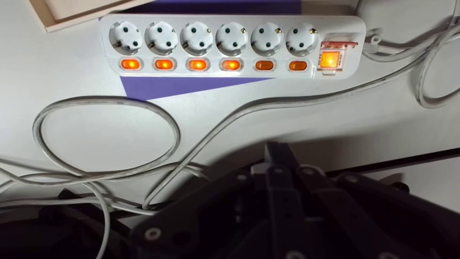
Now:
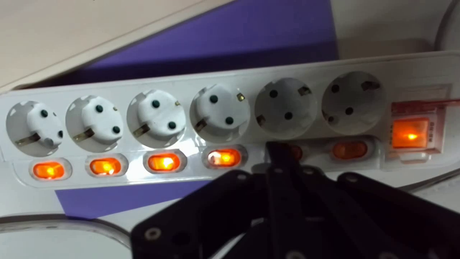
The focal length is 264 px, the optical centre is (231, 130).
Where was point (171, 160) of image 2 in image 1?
[201, 64]
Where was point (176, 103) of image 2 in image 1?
[207, 31]
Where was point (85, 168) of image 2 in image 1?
[152, 64]
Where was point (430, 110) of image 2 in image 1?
[341, 47]
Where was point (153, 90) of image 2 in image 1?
[195, 21]
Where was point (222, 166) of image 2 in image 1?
[229, 69]
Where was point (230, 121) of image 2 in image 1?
[236, 44]
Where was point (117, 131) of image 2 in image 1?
[169, 44]
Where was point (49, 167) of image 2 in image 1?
[131, 62]
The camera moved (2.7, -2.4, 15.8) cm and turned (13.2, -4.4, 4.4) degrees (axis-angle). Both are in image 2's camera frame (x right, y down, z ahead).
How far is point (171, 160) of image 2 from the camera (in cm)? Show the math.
In image 1: (201, 64)
Lens distortion: small
Without the rotation = (201, 64) rotated by (-13.2, 4.4, -4.4) degrees = (220, 128)
Parallax in x = 220 - 171 = 49 px
Pixels from centre = 220 - 231 = -11 px
Depth = (focal length * move right - pixels from centre * move ahead) / parallax = (264 * 2.7 - (-11) * 15.8) / 49 = (712.8 - (-173.8)) / 49 = 886.6 / 49 = 18.1 cm
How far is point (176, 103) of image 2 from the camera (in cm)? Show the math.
In image 1: (207, 31)
Lens distortion: small
Without the rotation = (207, 31) rotated by (-13.2, 4.4, -4.4) degrees = (223, 97)
Parallax in x = 223 - 176 = 47 px
Pixels from centre = 223 - 231 = -8 px
Depth = (focal length * move right - pixels from centre * move ahead) / parallax = (264 * 2.7 - (-8) * 15.8) / 47 = (712.8 - (-126.4)) / 47 = 839.2 / 47 = 17.9 cm
